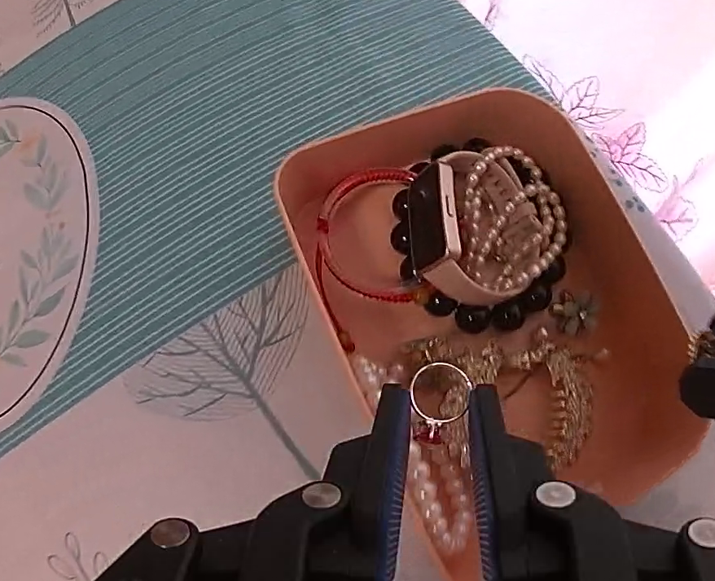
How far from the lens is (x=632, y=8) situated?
0.851 ft

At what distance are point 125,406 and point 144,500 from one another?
42 mm

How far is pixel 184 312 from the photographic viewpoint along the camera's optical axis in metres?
0.215

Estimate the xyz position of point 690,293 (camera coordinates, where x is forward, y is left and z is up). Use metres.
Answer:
(0.216, -0.170, -0.004)

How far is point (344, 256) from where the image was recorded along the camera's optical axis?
215mm

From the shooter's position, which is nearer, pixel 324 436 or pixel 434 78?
pixel 324 436

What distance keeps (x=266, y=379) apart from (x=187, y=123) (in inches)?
5.35

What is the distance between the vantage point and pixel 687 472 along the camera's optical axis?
0.193 metres

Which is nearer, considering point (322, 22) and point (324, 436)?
point (324, 436)

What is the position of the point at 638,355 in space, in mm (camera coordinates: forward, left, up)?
(195, -123, -31)

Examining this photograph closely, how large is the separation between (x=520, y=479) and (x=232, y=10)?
290mm

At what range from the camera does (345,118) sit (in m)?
0.241

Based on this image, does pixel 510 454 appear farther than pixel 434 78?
No

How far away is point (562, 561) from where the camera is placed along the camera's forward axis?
0.064 metres

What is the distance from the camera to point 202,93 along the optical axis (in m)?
0.245

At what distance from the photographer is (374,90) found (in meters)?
0.245

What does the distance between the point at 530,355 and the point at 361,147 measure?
0.365ft

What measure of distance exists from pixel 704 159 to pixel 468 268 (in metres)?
0.236

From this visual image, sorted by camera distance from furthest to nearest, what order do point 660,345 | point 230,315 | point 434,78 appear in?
point 434,78, point 230,315, point 660,345

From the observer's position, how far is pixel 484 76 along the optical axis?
24.9 centimetres

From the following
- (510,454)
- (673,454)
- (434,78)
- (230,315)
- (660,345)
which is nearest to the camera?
(510,454)

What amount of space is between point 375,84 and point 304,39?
5.2cm

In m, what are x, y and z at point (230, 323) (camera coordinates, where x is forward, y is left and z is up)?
(0.214, 0.056, -0.014)
